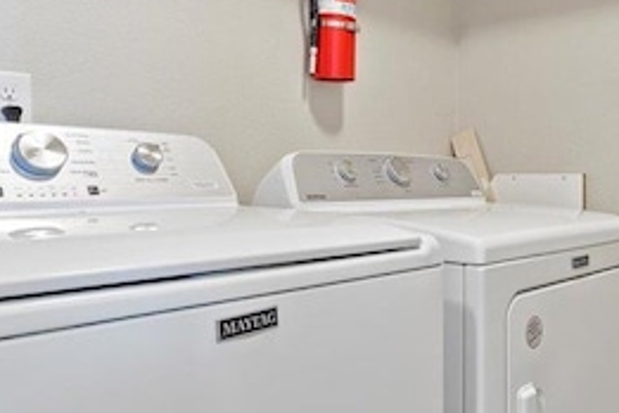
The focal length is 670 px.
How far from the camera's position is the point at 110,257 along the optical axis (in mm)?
838

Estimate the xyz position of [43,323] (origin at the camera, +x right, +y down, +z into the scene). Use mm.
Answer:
(-249, 113, 754)

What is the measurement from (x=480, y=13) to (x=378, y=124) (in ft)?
1.98

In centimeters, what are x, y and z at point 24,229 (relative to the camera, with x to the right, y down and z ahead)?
(-38, 3, 106)

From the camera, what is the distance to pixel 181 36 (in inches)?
68.9

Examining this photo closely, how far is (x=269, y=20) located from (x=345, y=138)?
43cm

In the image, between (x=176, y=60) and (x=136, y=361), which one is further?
(x=176, y=60)

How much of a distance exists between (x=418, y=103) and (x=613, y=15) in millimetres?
720

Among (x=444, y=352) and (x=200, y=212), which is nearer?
(x=444, y=352)

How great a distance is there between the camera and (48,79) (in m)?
1.56

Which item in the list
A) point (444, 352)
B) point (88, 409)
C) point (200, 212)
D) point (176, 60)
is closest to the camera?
point (88, 409)

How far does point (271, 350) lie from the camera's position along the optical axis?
911 mm

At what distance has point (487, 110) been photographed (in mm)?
2334

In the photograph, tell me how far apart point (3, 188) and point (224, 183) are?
45 centimetres

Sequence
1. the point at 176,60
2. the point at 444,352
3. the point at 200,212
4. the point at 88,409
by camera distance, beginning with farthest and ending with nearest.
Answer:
1. the point at 176,60
2. the point at 200,212
3. the point at 444,352
4. the point at 88,409

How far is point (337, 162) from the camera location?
1.75m

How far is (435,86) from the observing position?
2.36 metres

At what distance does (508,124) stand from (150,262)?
1711 mm

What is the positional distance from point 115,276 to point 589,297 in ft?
3.36

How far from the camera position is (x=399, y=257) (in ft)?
3.49

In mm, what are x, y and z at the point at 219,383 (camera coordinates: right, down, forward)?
(-97, 210, 866)

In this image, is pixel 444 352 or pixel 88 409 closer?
pixel 88 409

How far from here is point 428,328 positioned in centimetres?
111
